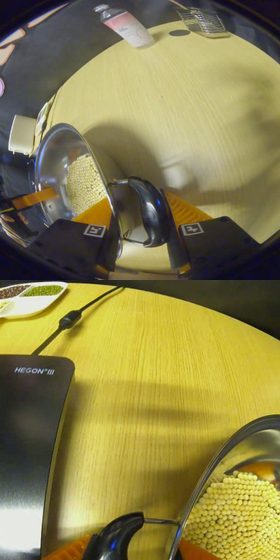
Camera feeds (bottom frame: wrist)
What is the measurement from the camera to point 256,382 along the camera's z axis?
0.288 meters

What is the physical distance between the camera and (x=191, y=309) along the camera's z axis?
1.111 ft

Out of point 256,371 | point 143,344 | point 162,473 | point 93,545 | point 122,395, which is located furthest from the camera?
point 256,371

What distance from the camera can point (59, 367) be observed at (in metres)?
0.157

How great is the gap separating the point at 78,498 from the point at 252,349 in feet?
1.252

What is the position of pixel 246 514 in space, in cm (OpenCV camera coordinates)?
(10.8, 10.0, 16.9)

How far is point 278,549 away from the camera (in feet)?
0.502

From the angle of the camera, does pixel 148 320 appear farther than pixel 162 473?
Yes

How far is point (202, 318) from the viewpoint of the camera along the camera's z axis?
0.332 metres

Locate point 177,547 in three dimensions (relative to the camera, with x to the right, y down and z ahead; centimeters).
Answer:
(2.3, 8.5, 10.3)

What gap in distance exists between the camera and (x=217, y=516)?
16.4 cm

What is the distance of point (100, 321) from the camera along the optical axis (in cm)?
26.7

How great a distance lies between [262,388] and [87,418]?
0.261 metres

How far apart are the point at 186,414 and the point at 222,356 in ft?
0.483

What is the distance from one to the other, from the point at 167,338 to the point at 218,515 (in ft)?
0.850

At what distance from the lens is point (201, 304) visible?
0.365 m

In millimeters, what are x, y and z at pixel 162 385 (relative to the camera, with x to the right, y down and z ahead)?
(26, -44, 234)

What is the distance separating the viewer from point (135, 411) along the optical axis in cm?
21.0

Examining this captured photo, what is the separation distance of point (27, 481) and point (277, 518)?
24.8 centimetres

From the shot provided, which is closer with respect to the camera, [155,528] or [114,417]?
[155,528]

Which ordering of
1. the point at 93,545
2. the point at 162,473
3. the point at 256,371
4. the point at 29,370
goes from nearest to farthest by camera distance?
the point at 93,545, the point at 29,370, the point at 162,473, the point at 256,371

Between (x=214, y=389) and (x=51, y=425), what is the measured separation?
0.659 feet

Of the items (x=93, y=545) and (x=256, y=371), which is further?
(x=256, y=371)
